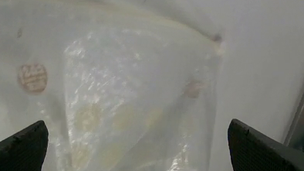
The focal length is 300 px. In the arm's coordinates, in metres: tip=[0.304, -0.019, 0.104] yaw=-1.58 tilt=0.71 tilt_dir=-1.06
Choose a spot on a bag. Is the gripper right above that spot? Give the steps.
Bag: at (130, 157)
Where the gripper would land: (54, 56)
Offset right in the image ≈ 0.063 m
Offset up in the image ≈ -0.139 m
Image right, in the arm's axes = (cos(yaw), sin(yaw)) = (cos(-1.58), sin(-1.58)) = (-0.009, -1.000)
Image up, in the arm's axes = (-sin(yaw), cos(yaw)) = (1.000, -0.009)
Move = offset right · image right + offset up · image up = 0.063 · (-0.009, -1.000) + (-0.139) · (1.000, -0.009) = (-0.140, -0.062) m
Goal = tip + move = (0.304, -0.019) + (-0.140, -0.062) = (0.164, -0.081) m
Distance to move = √((-0.140)² + (-0.062)²) = 0.153 m
Lined up (within 0.02 m)? 0.153 ≥ 0.02, so no
